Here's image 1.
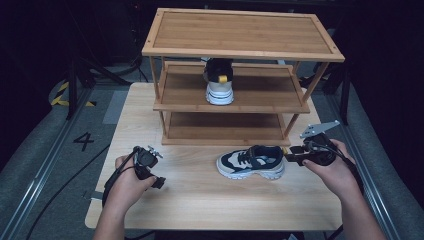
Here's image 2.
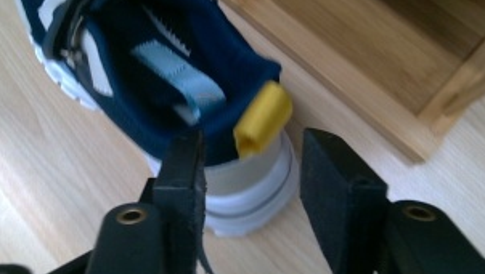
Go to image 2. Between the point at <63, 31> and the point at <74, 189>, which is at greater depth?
The point at <74, 189>

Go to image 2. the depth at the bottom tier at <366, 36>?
24.9 centimeters

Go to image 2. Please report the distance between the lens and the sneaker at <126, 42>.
14.5 centimeters

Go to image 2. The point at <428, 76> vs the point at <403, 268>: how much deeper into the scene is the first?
17.9 centimeters

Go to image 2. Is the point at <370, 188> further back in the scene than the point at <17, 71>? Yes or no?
No

